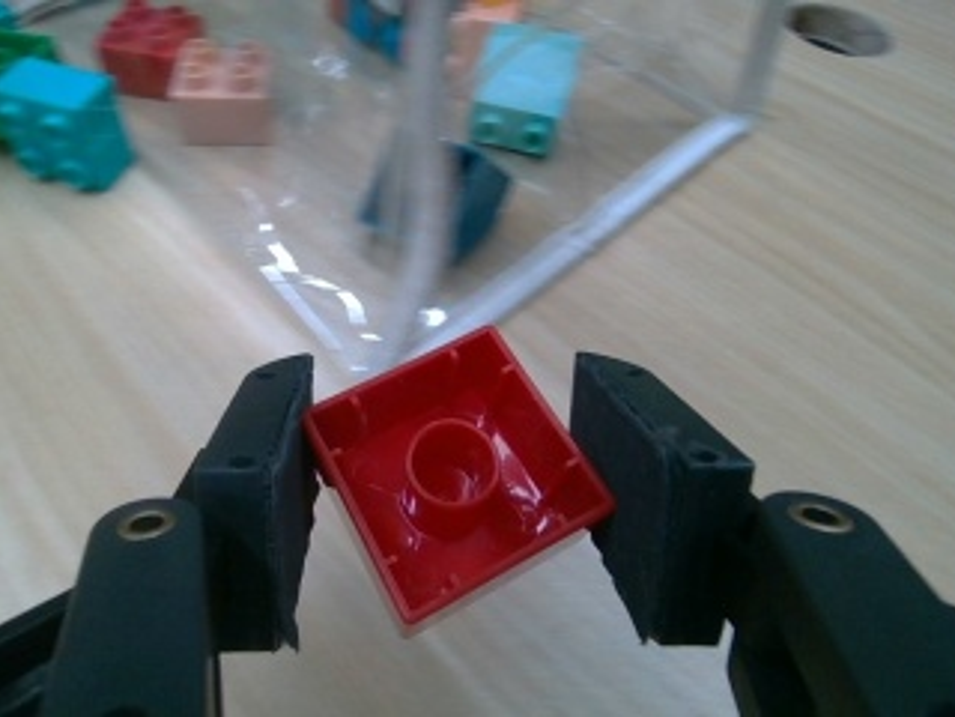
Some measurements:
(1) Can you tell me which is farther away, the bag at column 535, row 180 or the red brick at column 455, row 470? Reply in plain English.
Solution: That's the bag.
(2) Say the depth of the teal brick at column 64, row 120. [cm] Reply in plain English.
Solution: Roughly 19.5 centimetres from the viewpoint.
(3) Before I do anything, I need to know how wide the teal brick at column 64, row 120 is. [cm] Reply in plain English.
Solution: Something like 3.5 centimetres.
